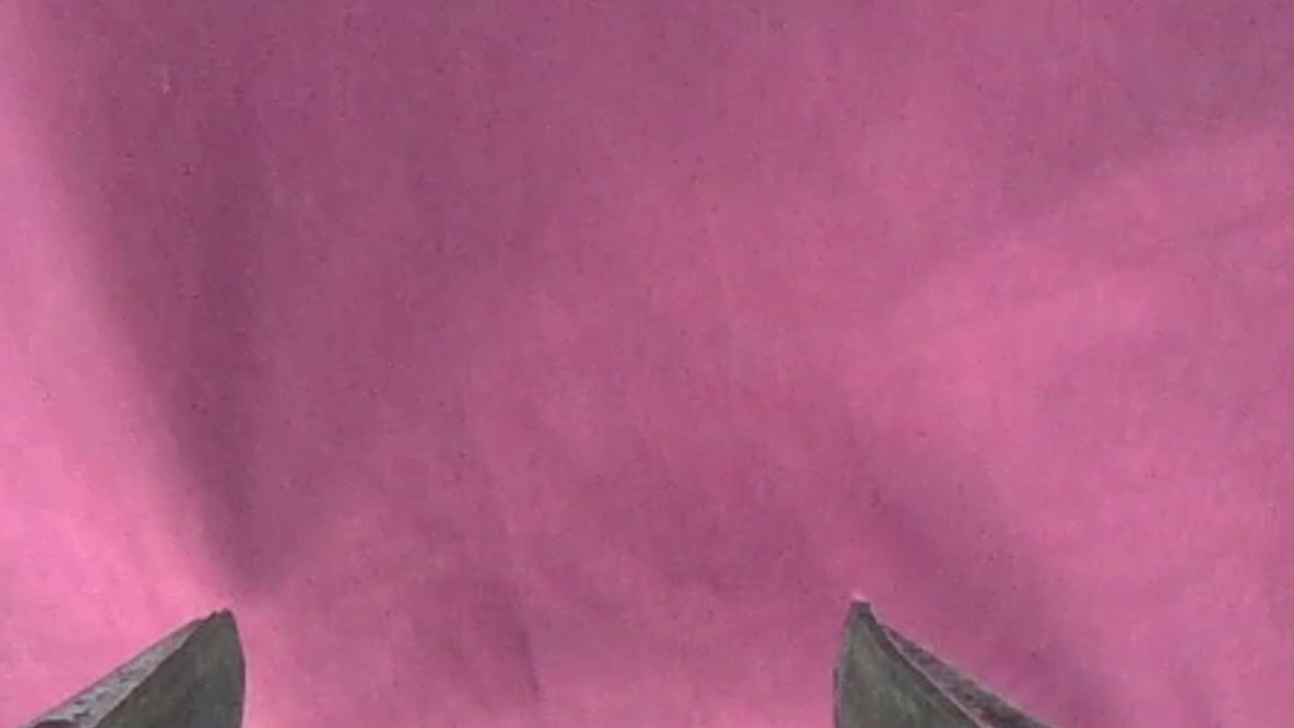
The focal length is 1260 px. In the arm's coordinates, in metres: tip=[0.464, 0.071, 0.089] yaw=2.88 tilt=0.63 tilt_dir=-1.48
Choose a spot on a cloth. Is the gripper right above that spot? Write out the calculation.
Cloth: pixel (524, 241)
Where the gripper would land: (596, 546)
Offset right in the picture ≈ -0.012 m
Offset up in the picture ≈ 0.042 m
Picture right, in the arm's axes = (cos(yaw), sin(yaw)) = (cos(2.88), sin(2.88)) = (-0.966, 0.259)
Picture up, in the arm's axes = (-sin(yaw), cos(yaw)) = (-0.259, -0.966)
Move = offset right × picture right + offset up × picture up = -0.012 × (-0.966, 0.259) + 0.042 × (-0.259, -0.966) = (0.001, -0.044) m
New position = tip + move = (0.464, 0.071) + (0.001, -0.044) = (0.465, 0.027) m
Length of the move = √(0.001² + (-0.044)²) = 0.044 m
Lined up (within 0.02 m)? 0.044 ≥ 0.02, so no
